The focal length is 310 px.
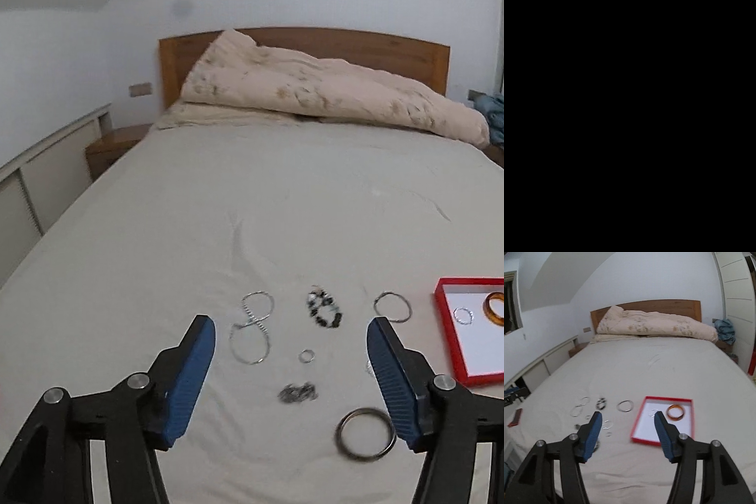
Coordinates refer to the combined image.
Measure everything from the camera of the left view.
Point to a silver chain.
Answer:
(252, 327)

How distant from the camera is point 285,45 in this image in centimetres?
145.9

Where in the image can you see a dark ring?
(366, 440)

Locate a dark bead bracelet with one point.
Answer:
(324, 307)

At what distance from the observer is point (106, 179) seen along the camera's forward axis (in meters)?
1.02

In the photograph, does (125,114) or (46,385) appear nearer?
(46,385)

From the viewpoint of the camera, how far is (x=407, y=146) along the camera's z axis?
3.594 feet

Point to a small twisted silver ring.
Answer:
(463, 315)

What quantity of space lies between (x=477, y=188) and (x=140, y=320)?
104.2 centimetres

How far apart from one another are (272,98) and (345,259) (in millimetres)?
1050

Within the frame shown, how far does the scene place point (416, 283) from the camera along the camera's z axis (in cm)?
49.6

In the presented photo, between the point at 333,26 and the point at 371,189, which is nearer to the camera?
the point at 371,189

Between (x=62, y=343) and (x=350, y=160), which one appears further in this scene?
(x=350, y=160)

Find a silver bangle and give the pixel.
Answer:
(392, 305)

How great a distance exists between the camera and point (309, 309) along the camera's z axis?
0.48 meters

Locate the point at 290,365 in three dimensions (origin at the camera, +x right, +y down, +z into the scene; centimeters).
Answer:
(5.0, 15.7, 40.0)

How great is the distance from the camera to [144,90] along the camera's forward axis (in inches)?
68.45

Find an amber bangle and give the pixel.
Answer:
(501,309)

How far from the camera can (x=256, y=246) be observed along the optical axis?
62.3cm

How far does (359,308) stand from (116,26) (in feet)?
6.99

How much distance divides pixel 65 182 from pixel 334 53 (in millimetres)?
1711

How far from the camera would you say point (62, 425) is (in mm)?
58

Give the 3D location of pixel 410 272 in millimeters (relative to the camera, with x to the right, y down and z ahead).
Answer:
(296, 42, 520)
